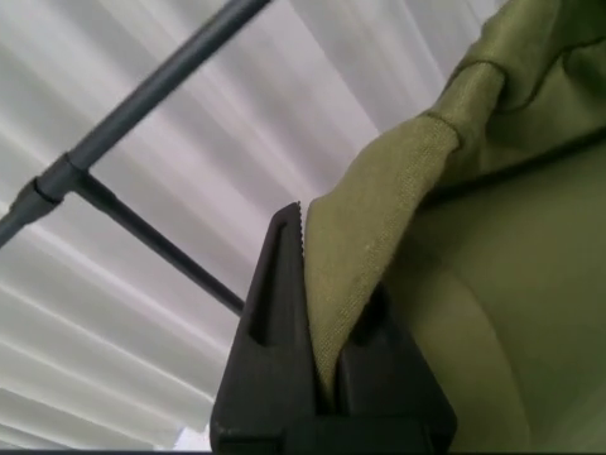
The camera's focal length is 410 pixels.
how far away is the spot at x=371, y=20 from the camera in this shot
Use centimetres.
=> Approximately 99.8 cm.
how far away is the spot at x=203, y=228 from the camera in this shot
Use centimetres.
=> Approximately 119.3 cm.
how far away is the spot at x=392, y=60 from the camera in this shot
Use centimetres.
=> Approximately 105.8 cm.
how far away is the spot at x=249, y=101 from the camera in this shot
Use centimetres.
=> Approximately 101.7 cm.
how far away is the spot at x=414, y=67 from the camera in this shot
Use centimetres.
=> Approximately 106.7 cm.
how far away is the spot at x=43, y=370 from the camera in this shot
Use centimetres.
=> Approximately 130.0 cm.
